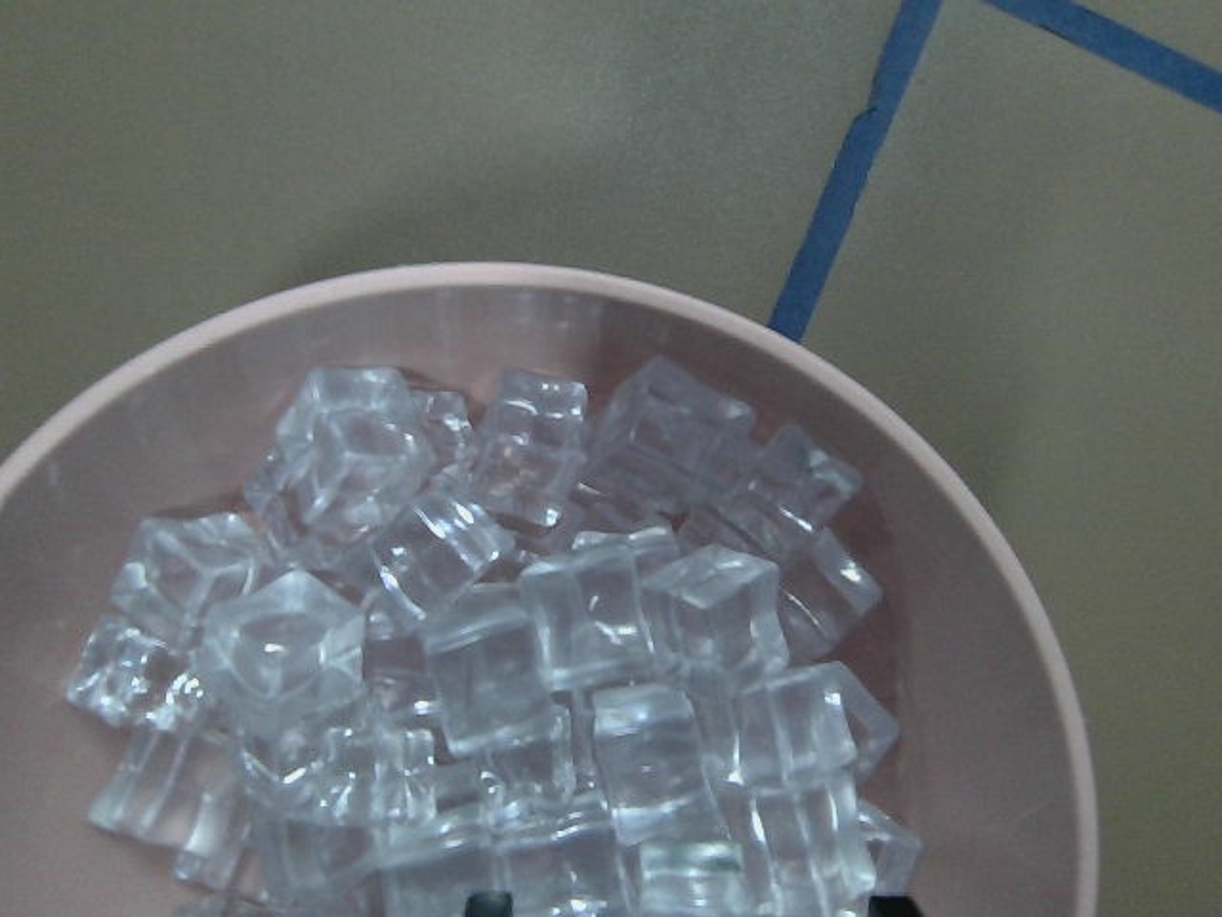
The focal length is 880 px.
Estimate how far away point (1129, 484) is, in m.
0.25
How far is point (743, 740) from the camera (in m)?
0.18
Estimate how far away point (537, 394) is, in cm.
18.3
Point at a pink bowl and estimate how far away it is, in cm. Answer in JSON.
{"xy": [986, 774], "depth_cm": 16.9}
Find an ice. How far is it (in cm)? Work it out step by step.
Position in the image: (579, 593)
Endpoints: (573, 553), (600, 682)
Size in pixels = sqrt((600 - 573)^2 + (682 - 553)^2) = 132 px
Real size ≈ 2.6 cm
Depth = focal length * real size / size in pixels = 880 * 2.6 / 132 = 17.3 cm
